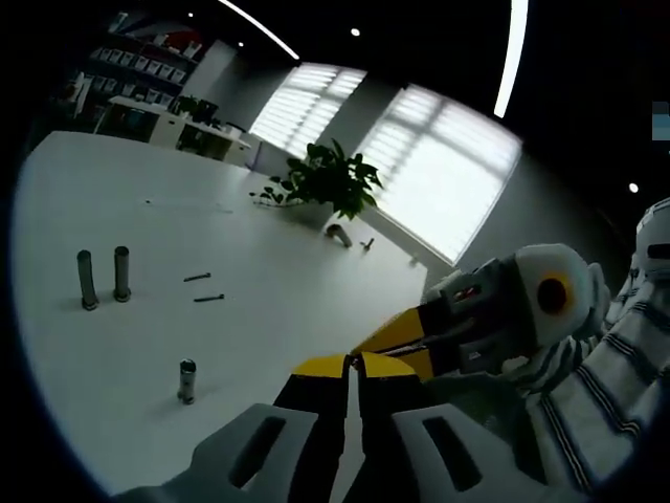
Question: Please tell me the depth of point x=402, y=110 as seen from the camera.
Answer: 2.43 m

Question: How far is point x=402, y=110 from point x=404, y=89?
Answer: 0.38 m

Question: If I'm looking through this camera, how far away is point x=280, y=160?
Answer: 1.42 m

